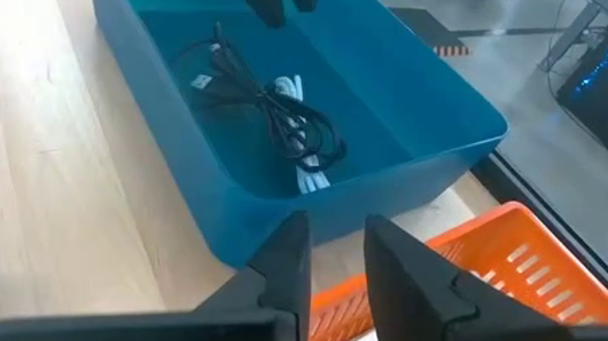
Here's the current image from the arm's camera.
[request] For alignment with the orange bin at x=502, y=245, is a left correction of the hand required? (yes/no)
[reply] no
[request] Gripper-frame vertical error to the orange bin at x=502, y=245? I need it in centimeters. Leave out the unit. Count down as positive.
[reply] 6.5
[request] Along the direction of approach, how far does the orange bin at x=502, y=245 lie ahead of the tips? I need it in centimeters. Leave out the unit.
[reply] 10.7
